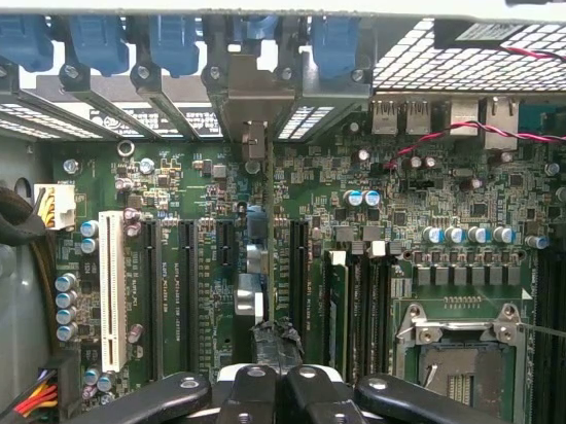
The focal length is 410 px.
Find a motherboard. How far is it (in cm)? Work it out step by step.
Position in the image: (397, 262)
Endpoints: (57, 254), (538, 272)
Span in the image = √((538 − 57)² + (272 − 254)²) = 481 px
Actual span ≈ 27.5 cm
Depth = focal length × actual span ÷ span in the image = 410 × 27.5 ÷ 481 = 23.4 cm
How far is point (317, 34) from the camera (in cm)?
10.5
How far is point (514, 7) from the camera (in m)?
0.08
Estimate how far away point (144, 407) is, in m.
0.09
